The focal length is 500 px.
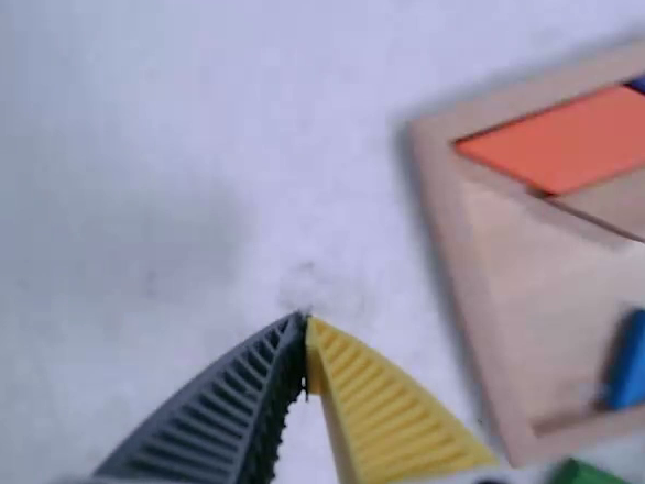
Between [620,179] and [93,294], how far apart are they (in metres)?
0.17

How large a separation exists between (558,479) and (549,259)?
8.0 centimetres

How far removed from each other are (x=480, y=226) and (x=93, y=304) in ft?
0.42

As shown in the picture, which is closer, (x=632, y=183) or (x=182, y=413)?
(x=182, y=413)

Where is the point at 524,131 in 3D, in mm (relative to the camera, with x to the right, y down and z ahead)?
(58, -32, 142)

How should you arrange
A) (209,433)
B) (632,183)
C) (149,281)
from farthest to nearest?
(149,281)
(632,183)
(209,433)

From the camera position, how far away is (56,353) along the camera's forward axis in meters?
0.17

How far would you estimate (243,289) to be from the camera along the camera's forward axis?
0.16 metres

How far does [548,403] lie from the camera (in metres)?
0.17

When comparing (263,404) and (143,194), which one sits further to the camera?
(143,194)

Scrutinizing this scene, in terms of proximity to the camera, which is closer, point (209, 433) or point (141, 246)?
point (209, 433)

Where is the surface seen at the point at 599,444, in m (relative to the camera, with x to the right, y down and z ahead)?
(0.095, 0.069, 0.169)

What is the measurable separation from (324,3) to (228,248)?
0.262 feet

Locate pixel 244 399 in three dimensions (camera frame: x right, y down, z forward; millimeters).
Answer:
(-15, 30, 96)

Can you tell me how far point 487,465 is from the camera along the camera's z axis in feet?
0.27

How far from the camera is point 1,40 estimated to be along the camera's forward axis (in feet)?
0.50

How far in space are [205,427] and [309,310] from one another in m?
0.08

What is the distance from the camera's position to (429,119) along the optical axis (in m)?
0.15

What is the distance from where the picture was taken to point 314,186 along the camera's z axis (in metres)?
0.16

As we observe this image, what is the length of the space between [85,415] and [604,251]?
0.593 ft

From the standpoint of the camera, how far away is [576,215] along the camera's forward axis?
0.15 metres

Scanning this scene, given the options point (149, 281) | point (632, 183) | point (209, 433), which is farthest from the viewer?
point (149, 281)

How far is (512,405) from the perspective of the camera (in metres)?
0.16
